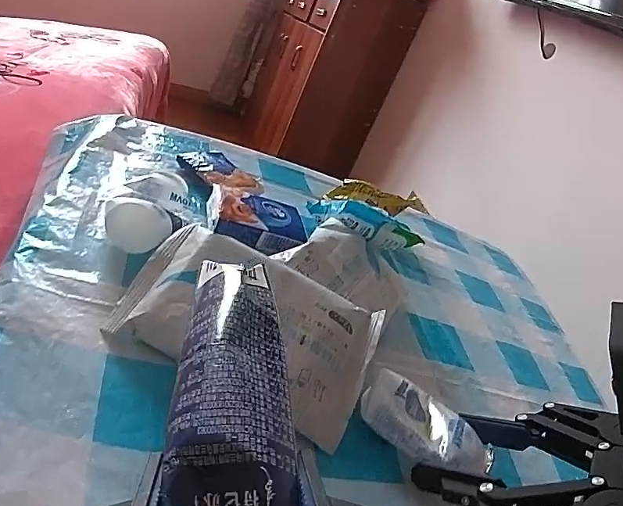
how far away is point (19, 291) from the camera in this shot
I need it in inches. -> Approximately 9.0 in
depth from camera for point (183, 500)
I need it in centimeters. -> Approximately 8.9 cm
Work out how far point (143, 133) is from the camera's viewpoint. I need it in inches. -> Approximately 18.8 in
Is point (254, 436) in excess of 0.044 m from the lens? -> Yep
